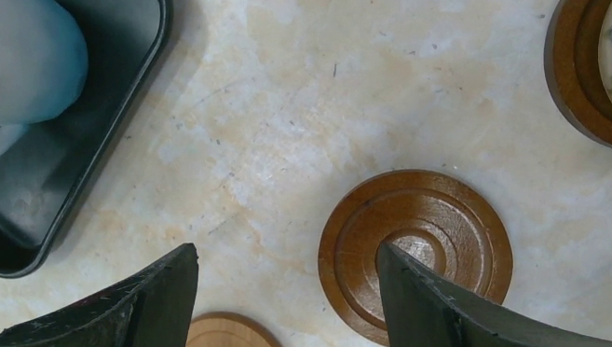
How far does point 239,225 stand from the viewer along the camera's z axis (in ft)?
0.856

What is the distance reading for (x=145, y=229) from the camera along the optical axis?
274mm

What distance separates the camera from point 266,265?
0.261 meters

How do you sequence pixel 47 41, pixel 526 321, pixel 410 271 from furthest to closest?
pixel 47 41 > pixel 410 271 > pixel 526 321

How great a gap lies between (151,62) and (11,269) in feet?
0.597

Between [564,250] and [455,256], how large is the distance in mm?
61

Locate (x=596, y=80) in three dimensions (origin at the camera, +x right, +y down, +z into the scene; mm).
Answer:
(147, -47, 207)

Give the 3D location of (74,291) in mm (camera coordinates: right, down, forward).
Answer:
(-174, 88, 292)

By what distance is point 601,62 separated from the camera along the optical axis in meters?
0.184

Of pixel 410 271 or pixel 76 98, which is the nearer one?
pixel 410 271

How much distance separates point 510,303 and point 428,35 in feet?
0.531

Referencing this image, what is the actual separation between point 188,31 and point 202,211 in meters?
0.114

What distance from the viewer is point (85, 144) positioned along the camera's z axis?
0.897 feet

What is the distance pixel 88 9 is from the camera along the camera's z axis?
0.858ft

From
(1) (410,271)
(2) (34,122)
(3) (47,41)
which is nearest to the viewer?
(1) (410,271)

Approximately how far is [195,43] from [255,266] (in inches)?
5.75

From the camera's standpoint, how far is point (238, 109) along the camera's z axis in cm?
25.2

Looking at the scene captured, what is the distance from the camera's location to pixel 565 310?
23.1 centimetres

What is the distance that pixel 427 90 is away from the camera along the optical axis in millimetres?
231

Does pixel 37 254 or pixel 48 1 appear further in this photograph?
pixel 37 254

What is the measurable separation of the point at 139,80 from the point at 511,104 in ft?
0.693

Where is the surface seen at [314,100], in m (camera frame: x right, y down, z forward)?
(0.005, -0.043, 0.243)

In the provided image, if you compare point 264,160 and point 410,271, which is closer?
point 410,271
